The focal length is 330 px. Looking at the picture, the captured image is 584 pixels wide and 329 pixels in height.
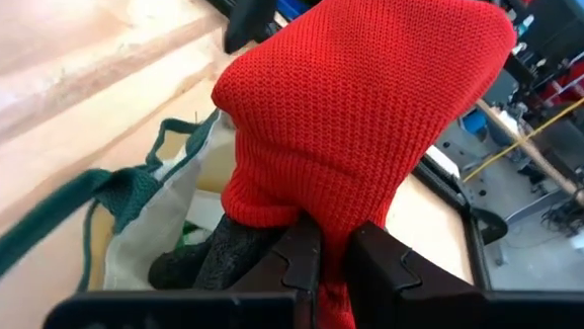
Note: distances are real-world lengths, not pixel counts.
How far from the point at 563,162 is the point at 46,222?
2.753 m

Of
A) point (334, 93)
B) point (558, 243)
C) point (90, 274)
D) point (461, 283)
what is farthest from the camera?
point (558, 243)

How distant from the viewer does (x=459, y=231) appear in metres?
0.565

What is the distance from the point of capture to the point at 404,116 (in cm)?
8.0

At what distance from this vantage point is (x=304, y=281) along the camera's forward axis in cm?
6.0

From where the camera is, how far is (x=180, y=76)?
37.6cm

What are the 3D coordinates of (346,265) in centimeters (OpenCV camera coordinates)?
(1.5, 2.8, 9.0)

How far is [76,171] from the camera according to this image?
0.808 feet

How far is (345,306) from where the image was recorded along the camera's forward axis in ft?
0.318

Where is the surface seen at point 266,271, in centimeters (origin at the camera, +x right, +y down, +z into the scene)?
(-0.5, 2.1, 6.5)

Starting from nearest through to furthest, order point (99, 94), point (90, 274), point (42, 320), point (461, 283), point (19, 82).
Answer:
1. point (461, 283)
2. point (42, 320)
3. point (90, 274)
4. point (19, 82)
5. point (99, 94)

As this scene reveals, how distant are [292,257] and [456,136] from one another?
4.047m

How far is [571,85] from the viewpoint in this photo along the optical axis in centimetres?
381.0

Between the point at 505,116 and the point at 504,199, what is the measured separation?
1674mm

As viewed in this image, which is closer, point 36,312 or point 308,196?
point 308,196

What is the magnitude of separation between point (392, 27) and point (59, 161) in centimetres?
25.8

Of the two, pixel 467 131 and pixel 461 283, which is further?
pixel 467 131

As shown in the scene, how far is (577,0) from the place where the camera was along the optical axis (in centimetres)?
365.3

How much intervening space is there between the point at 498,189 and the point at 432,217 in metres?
3.439

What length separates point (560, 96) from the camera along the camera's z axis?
12.748ft

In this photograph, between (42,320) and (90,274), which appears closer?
(42,320)

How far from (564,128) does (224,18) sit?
2406mm

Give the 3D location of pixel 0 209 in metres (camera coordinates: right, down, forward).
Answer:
(-0.183, 0.028, 0.206)
